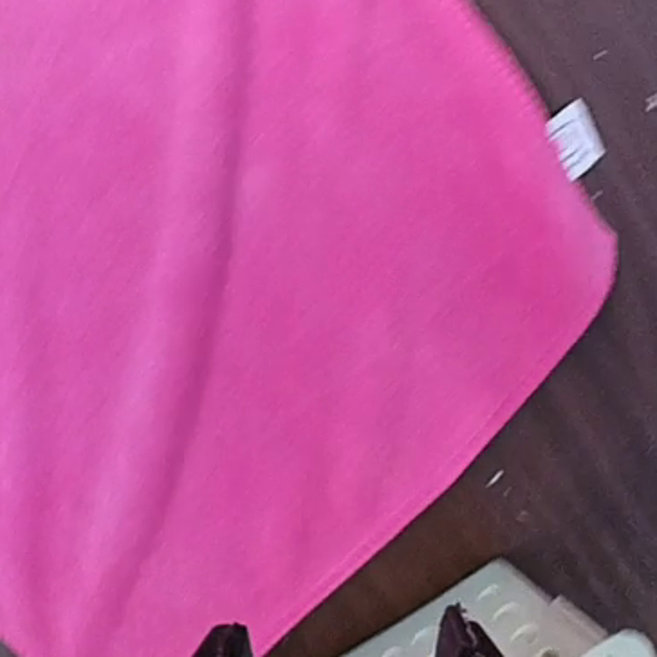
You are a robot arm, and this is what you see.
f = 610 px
If the white tag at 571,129 stays put, which way does the pink towel at 174,237 go to reach it, right or left? Right.
In the image, should the pink towel at 174,237 move up or down to reach the white tag? Up.
